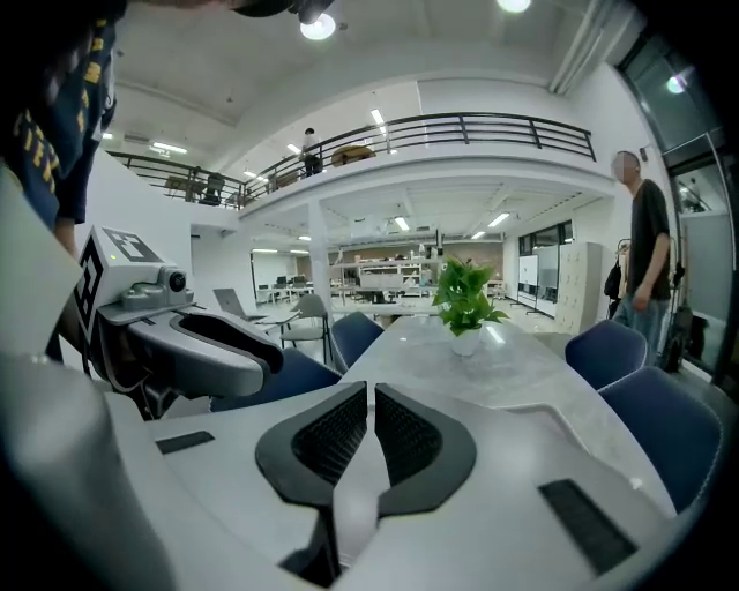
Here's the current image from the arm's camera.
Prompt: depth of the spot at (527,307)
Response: approx. 448.8 cm

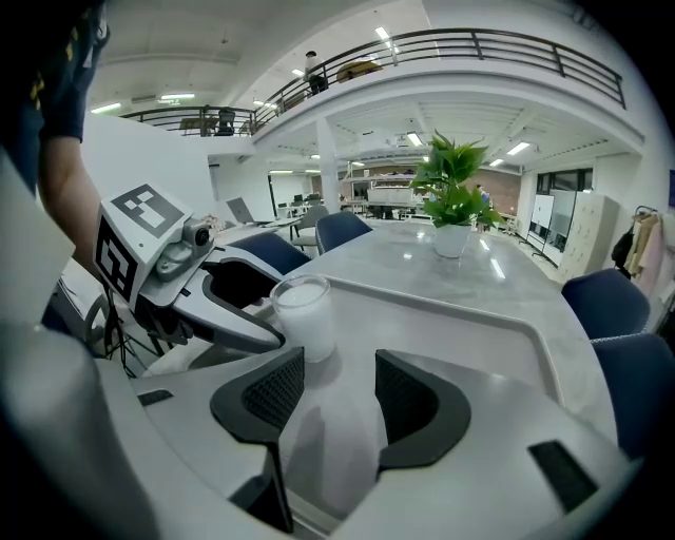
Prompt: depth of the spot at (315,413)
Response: approx. 11.2 cm

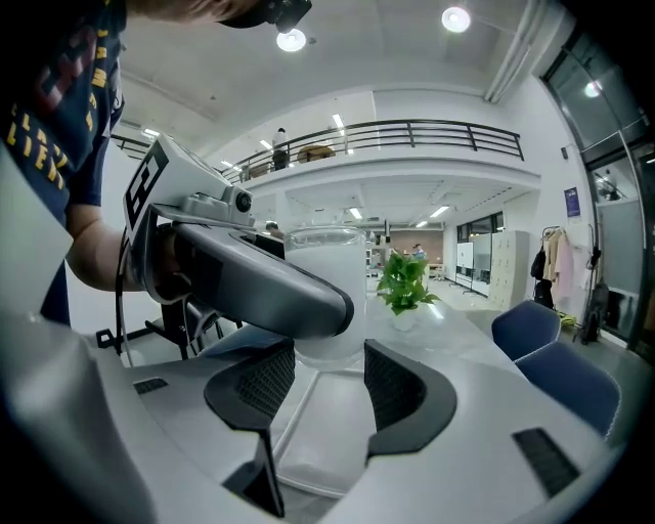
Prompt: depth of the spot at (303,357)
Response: approx. 8.8 cm

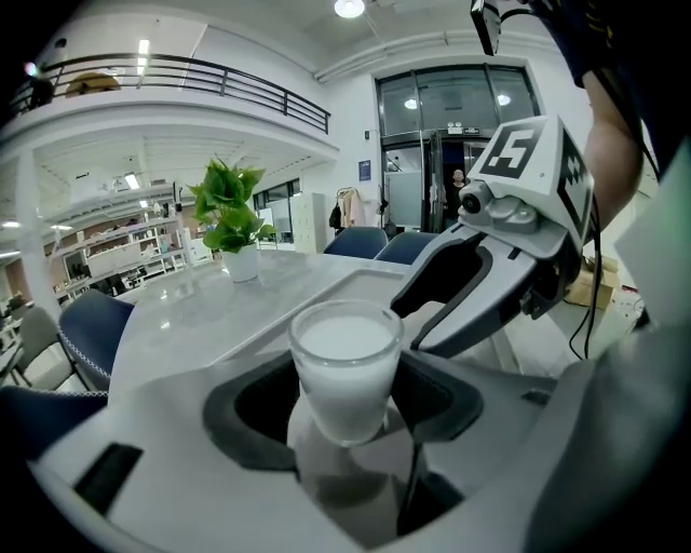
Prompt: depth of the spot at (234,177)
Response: approx. 29.6 cm

